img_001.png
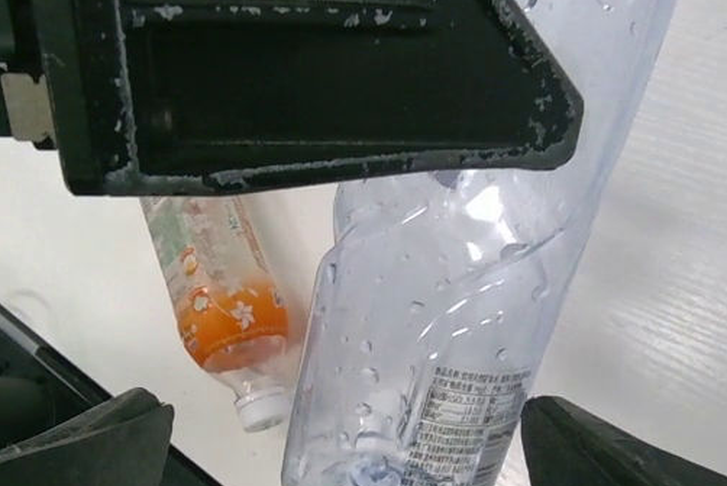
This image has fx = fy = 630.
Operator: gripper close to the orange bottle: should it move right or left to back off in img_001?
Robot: right
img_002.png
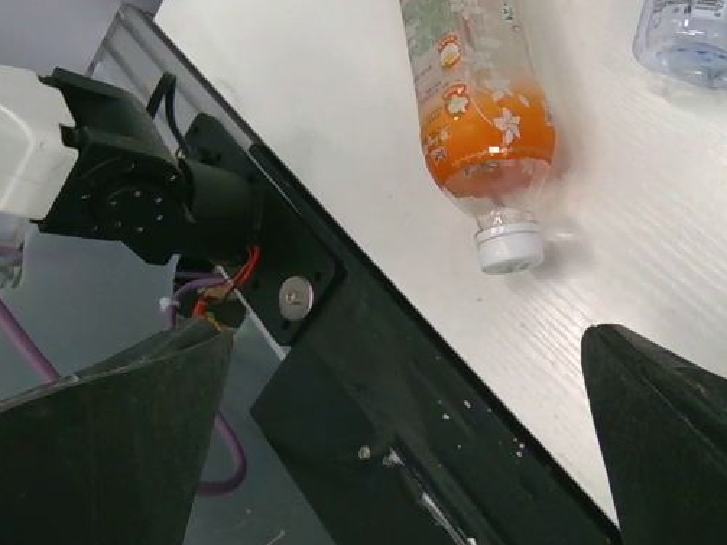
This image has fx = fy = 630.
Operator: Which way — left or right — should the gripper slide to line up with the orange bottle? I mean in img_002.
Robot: right
